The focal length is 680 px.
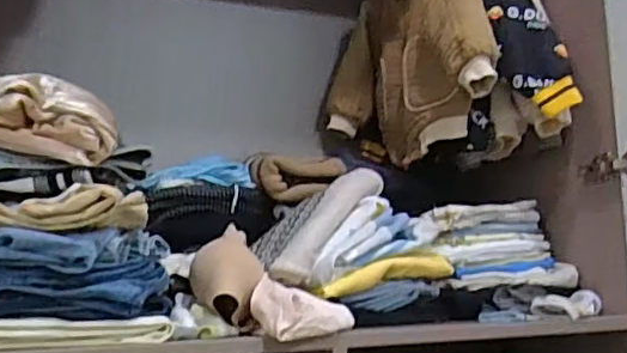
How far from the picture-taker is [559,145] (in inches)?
43.51

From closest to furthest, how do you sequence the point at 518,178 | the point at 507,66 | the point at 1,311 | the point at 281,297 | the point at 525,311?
the point at 1,311 < the point at 281,297 < the point at 525,311 < the point at 507,66 < the point at 518,178

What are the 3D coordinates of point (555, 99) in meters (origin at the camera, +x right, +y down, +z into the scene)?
(0.351, -0.111, 0.977)

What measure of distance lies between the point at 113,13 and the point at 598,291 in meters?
1.036

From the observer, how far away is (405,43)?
1190 millimetres

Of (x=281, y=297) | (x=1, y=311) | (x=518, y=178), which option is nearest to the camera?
(x=1, y=311)

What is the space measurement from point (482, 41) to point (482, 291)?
364 mm

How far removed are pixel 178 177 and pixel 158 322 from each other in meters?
0.408

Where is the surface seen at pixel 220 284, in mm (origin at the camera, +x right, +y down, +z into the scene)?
(-108, 126, 789)

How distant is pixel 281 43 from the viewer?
4.749ft

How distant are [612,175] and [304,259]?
1.565 ft

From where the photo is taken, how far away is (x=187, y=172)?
1130 millimetres

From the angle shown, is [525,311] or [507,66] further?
[507,66]

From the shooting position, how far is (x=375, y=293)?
93.1 centimetres

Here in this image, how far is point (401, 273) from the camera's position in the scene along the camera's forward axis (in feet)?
3.152

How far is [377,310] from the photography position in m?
0.919

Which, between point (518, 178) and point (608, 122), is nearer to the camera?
point (608, 122)

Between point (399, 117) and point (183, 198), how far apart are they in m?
0.424

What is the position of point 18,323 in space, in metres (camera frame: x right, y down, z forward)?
(-0.308, 0.154, 0.708)

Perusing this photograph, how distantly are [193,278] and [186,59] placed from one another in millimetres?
707

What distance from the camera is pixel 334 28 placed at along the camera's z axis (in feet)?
4.732

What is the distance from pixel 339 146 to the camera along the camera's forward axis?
4.458 feet

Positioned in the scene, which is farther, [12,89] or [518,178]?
[518,178]
